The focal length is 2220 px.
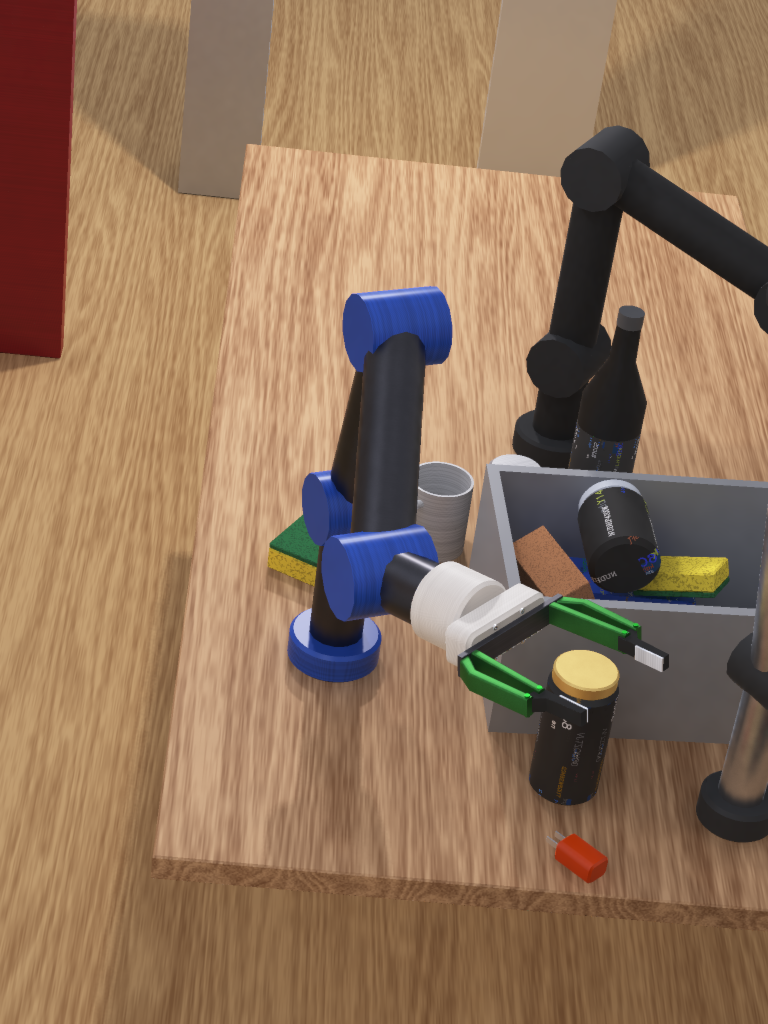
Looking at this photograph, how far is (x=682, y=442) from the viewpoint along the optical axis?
2886 mm

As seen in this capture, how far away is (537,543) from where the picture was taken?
2.371 meters

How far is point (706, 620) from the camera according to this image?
89.66 inches

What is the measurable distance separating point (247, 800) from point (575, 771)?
33.0cm

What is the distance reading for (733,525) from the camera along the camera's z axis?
8.253 feet

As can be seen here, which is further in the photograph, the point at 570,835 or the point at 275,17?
the point at 275,17

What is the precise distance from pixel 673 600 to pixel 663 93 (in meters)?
3.289

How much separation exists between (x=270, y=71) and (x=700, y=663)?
3.318 m

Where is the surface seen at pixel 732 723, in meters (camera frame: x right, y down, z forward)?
(0.370, 0.225, 2.357)

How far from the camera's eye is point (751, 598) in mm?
2575

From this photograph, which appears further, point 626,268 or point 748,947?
point 626,268

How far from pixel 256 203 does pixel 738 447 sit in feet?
2.857

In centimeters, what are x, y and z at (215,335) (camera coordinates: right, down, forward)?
(-32.2, -33.7, 423.9)

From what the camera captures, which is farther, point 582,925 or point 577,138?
point 577,138

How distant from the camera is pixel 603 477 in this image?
2.468 m

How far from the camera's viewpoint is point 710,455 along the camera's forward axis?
9.405 ft

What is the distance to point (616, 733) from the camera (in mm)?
2355

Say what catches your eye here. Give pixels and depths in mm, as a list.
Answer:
- charger (579, 857): 2160 mm
